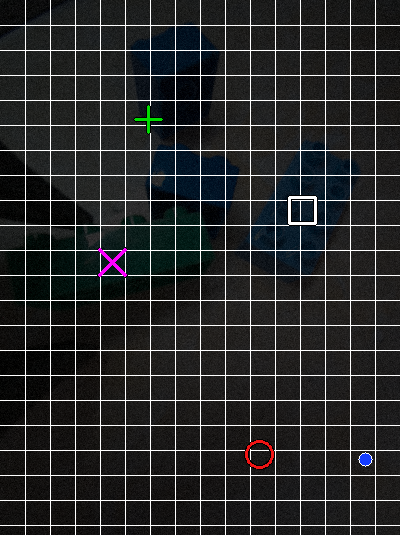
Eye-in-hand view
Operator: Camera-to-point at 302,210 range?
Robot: 10.9 cm
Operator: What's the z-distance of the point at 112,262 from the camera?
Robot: 7.9 cm
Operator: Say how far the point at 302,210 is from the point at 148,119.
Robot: 9.1 cm
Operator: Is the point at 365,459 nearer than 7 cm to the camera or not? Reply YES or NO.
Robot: NO
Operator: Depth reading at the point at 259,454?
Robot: 9.8 cm
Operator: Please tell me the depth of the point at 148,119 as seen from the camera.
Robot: 12.8 cm
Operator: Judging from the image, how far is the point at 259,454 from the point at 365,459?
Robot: 5.2 cm
